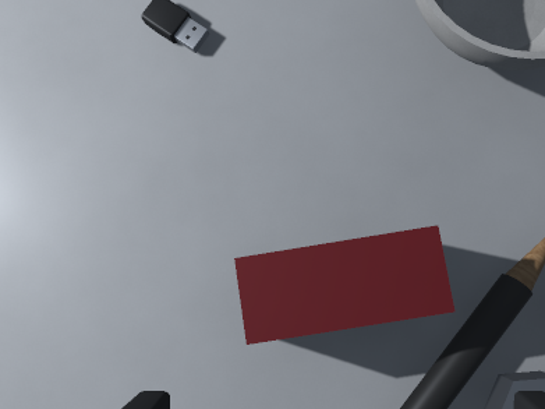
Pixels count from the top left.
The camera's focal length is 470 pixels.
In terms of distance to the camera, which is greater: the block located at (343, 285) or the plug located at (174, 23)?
The plug, I'd say.
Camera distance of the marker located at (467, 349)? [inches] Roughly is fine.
Roughly 7 inches from the viewpoint.
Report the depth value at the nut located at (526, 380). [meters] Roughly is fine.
It's roughly 0.18 meters from the lens.
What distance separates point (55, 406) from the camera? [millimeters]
About 214 millimeters.
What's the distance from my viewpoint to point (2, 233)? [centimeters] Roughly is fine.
23 centimeters from the camera.
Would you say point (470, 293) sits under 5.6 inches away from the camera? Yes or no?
no
